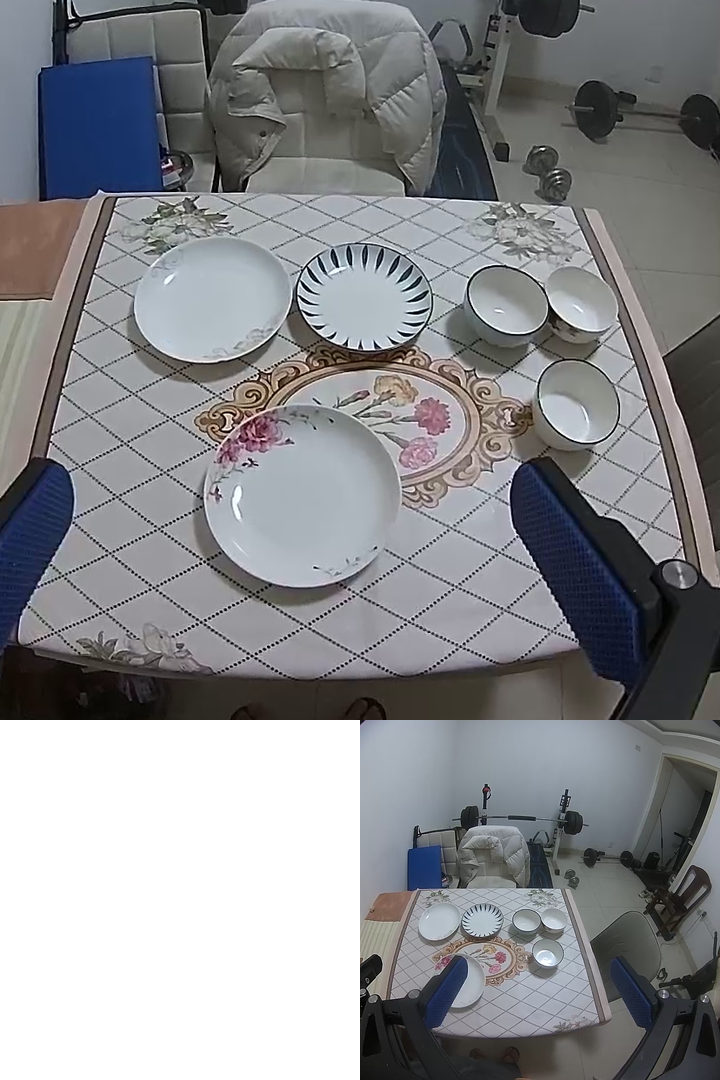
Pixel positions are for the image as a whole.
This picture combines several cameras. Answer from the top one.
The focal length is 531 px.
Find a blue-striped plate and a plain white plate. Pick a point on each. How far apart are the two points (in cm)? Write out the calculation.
Blue-striped plate: at (366, 297), depth: about 69.7 cm
Plain white plate: at (213, 299), depth: about 69.8 cm
Gap in the image plane: about 20.1 cm
Depth gap = 69.8 - 69.7 = 0.1 cm
Total distance = sqrt(gap in the image plane^2 + depth gap^2) = sqrt(20.1^2 + 0.1^2) = 20.1 cm
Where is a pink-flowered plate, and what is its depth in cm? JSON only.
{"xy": [305, 497], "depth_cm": 53.2}
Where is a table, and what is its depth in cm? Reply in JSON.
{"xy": [148, 548], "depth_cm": 49.6}
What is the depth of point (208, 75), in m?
1.224
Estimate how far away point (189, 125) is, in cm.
131.4
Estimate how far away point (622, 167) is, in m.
2.034
